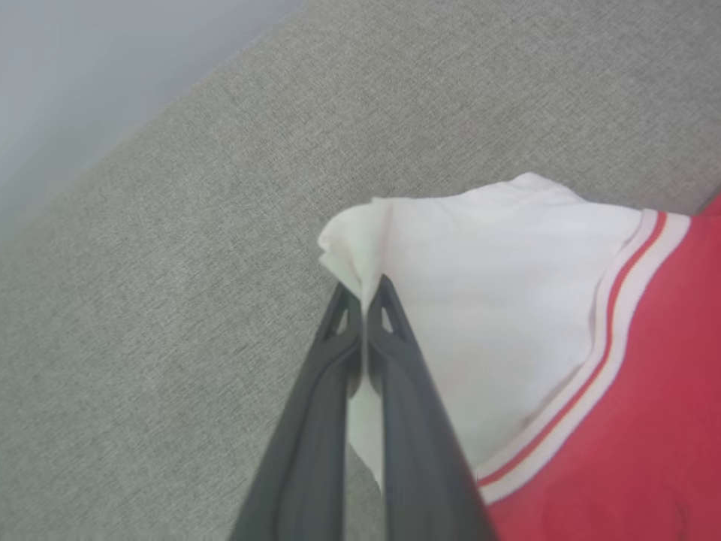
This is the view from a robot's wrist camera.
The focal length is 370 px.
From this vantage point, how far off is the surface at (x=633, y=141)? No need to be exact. 157 mm.
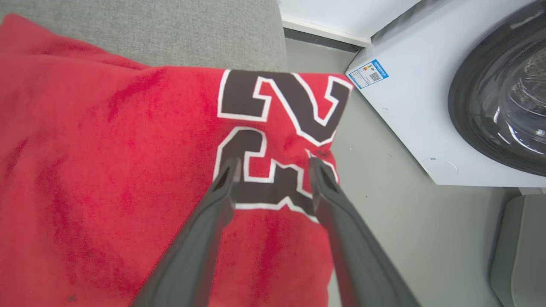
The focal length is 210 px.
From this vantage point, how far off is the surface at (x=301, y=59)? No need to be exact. 686 mm.
